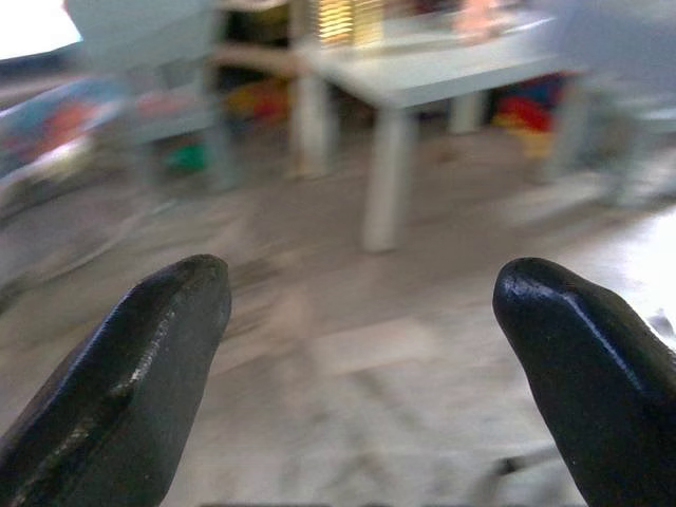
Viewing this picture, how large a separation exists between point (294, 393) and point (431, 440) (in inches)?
11.09

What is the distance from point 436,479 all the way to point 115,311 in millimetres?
832

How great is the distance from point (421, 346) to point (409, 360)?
4.6 cm

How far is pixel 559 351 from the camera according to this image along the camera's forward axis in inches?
3.07

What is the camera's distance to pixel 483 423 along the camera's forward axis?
0.829m

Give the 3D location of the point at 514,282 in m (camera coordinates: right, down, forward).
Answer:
(0.037, 0.007, 0.093)

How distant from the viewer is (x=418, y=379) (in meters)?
0.890

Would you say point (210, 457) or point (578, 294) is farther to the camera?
point (210, 457)

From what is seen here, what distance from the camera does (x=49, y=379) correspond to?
61mm

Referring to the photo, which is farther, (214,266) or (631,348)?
(214,266)

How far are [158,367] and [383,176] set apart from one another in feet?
3.241

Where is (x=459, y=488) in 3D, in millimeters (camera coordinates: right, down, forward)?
(212, 419, 763)

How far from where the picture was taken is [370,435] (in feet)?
2.690

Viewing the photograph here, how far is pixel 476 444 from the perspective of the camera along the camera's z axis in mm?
806

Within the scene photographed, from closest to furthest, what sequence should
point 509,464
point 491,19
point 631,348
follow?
point 631,348 → point 509,464 → point 491,19

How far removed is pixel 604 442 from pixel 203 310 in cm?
7.3

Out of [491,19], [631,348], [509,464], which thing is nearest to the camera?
[631,348]

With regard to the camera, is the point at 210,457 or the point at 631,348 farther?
the point at 210,457

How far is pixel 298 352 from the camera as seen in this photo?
941 millimetres

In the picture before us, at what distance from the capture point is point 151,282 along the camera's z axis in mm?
78

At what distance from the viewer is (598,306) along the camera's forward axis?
0.072m

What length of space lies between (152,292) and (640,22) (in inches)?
12.52

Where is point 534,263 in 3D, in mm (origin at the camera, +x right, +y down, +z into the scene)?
(41, 2, 90)
